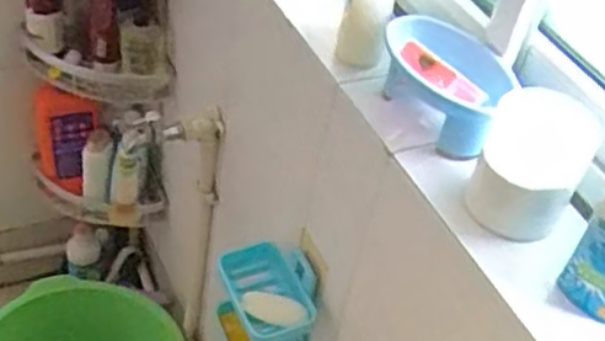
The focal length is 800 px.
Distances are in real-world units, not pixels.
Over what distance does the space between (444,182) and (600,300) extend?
17.7cm

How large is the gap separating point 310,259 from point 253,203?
0.405m

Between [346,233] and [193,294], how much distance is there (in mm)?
313

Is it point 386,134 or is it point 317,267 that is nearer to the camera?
point 386,134

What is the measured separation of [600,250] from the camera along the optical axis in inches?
23.43

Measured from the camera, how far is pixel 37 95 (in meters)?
1.337

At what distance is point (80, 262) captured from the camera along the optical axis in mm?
1597

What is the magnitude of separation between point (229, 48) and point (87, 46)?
0.875 feet

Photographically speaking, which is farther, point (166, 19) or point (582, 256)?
point (166, 19)

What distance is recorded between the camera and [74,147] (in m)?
1.404

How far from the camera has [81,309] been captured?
4.699 ft

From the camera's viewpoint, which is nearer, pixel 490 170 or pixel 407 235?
pixel 490 170

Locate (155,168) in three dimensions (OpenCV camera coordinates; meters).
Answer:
(-0.256, -0.004, 1.402)

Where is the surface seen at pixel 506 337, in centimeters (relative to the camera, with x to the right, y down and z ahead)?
(33.0, 27.1, 129.4)

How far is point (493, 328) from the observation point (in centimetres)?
129.4

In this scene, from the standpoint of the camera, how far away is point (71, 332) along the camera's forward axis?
1392 millimetres

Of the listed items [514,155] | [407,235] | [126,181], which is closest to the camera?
[514,155]

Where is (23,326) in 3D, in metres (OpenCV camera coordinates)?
(-0.479, 0.268, 1.381)

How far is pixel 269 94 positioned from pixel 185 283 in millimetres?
402

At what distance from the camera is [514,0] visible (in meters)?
0.717

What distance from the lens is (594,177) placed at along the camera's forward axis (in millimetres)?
656

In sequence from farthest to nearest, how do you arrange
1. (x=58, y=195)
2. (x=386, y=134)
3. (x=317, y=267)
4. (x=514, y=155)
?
(x=58, y=195)
(x=317, y=267)
(x=386, y=134)
(x=514, y=155)

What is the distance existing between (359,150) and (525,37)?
0.523m
